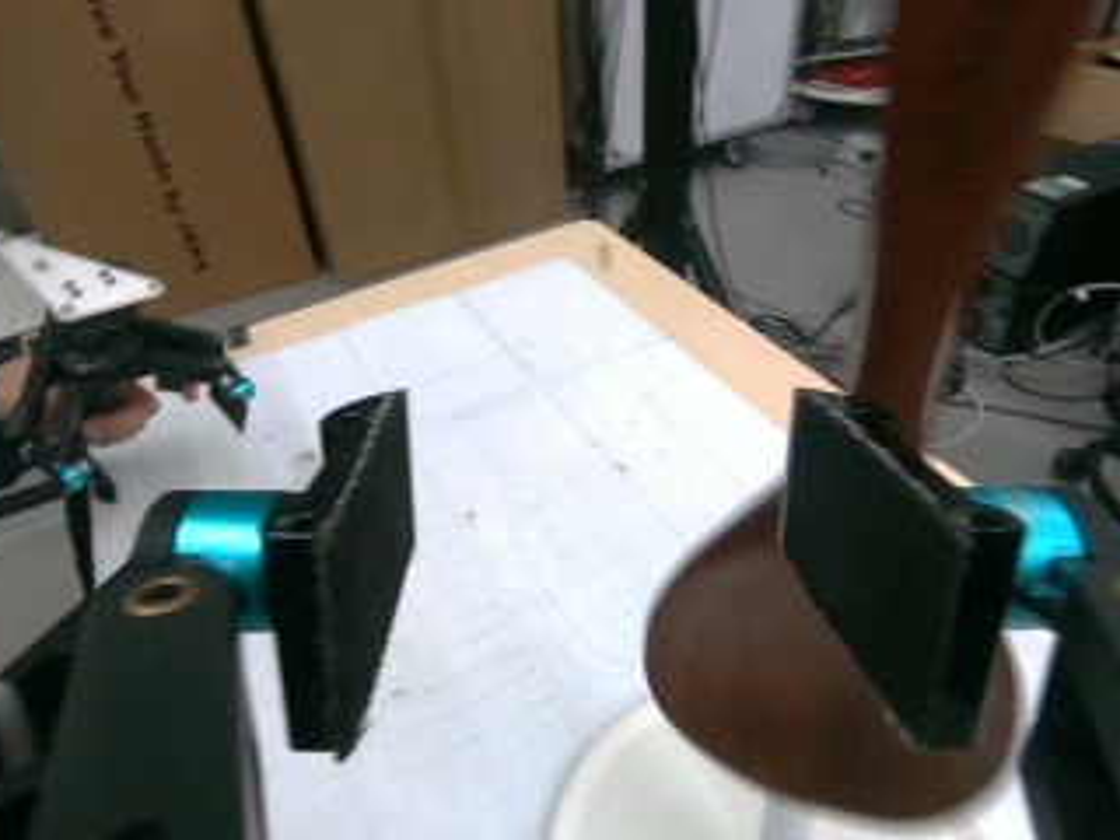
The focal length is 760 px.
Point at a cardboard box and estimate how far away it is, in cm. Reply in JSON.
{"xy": [117, 89], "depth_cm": 175.3}
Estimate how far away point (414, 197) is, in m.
2.13
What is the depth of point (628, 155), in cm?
220.7
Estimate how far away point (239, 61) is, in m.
1.84
